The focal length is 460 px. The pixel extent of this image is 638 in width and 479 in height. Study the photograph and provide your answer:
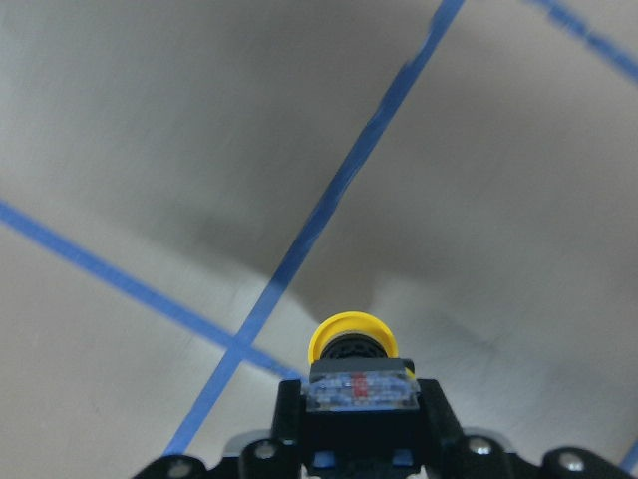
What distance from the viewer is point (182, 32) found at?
24.1cm

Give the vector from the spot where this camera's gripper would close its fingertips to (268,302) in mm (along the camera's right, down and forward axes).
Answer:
(-42, -23, 99)

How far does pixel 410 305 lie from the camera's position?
26.3 centimetres

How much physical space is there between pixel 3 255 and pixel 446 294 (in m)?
0.244

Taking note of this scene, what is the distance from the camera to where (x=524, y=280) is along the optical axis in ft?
0.870

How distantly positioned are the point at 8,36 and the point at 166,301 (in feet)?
0.524

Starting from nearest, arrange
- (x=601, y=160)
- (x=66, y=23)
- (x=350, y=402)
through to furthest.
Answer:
(x=350, y=402) → (x=66, y=23) → (x=601, y=160)

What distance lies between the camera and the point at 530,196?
26.0 cm

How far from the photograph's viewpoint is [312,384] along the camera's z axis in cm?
14.6

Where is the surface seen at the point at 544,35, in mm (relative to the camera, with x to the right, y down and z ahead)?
(121, -112, 250)

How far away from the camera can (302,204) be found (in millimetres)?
254

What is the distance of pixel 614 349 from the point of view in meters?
0.272

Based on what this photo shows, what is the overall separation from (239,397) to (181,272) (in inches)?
3.09

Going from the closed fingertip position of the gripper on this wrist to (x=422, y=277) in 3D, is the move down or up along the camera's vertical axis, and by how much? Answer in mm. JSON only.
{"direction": "up", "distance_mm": 37}

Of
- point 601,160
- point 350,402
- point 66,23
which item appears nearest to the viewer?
point 350,402

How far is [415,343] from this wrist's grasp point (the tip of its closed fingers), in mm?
113

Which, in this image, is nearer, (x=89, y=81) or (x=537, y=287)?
(x=89, y=81)

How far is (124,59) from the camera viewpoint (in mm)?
241

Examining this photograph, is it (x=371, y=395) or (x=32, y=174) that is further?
(x=32, y=174)

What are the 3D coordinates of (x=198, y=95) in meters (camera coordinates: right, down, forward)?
(-0.065, -0.077, 0.245)

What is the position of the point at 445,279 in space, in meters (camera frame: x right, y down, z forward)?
(0.070, 0.022, 0.263)

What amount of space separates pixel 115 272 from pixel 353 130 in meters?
0.151

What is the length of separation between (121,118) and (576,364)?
0.292 m

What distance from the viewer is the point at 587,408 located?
27.6 centimetres

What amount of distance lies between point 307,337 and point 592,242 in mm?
172

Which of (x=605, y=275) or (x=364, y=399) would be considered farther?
(x=605, y=275)

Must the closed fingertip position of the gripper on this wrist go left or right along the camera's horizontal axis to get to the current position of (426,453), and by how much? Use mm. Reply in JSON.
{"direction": "right", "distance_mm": 19}
